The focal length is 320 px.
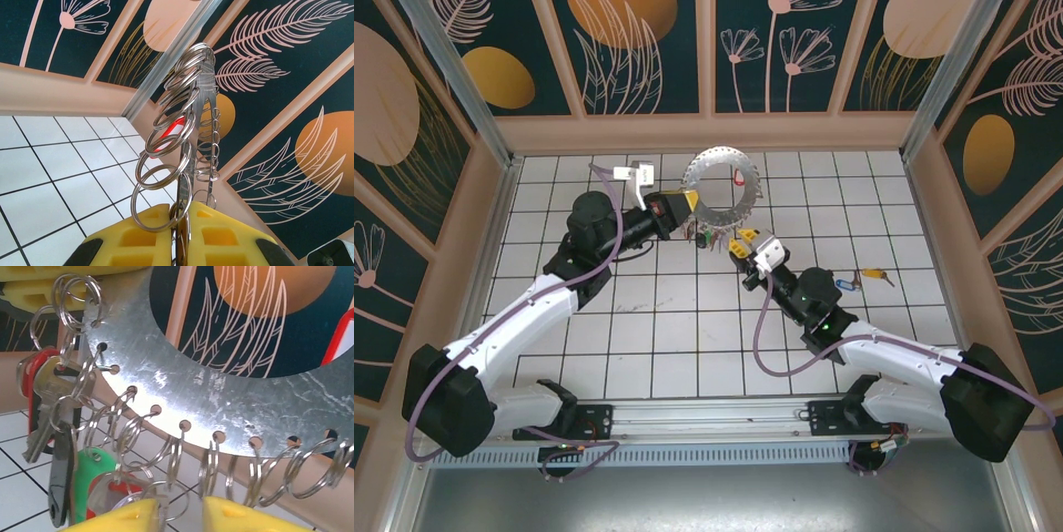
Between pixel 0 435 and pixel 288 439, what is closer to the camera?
pixel 288 439

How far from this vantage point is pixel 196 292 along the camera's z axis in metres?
0.66

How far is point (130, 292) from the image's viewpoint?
0.414ft

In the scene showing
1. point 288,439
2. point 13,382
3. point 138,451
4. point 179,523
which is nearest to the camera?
point 288,439

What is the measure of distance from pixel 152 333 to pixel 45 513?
404 millimetres

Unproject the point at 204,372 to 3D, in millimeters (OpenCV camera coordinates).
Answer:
(9, -9, 111)

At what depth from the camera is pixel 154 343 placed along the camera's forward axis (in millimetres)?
117

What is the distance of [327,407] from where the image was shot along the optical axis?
10.0cm

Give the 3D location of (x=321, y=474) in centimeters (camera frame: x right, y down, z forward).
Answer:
(25.5, 13.3, 55.5)

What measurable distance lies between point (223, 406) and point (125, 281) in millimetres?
66

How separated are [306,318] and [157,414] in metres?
0.51

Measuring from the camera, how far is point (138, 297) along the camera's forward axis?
0.410 ft

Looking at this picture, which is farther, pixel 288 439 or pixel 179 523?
pixel 179 523

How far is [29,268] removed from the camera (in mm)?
120

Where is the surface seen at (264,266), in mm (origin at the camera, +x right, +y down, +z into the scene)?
(159, -239, 568)

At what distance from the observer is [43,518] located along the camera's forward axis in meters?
0.42

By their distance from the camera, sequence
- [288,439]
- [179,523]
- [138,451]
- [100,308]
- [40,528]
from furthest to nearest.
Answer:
[138,451]
[179,523]
[40,528]
[100,308]
[288,439]

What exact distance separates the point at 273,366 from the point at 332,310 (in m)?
0.13

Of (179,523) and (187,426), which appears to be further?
(179,523)

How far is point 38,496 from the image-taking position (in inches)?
18.11

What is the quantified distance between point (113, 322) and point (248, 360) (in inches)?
20.39

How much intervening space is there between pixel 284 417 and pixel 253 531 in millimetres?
43

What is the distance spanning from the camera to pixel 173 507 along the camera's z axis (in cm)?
50.6
